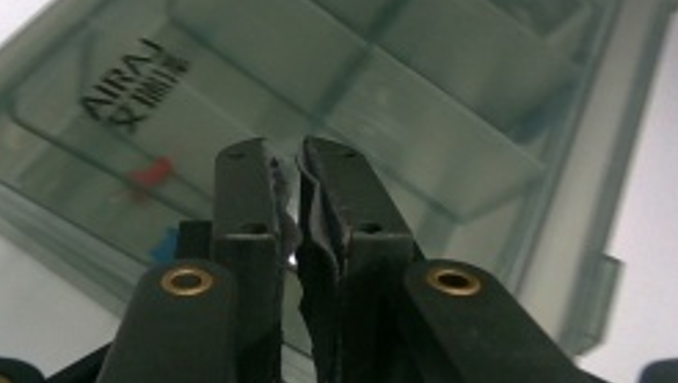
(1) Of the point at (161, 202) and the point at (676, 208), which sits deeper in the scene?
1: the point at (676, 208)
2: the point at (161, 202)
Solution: 1
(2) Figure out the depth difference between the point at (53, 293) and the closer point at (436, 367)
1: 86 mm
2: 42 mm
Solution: 1
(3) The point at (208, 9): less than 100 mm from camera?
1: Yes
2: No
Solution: 2
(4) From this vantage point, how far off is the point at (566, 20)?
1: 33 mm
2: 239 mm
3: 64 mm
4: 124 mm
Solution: 2
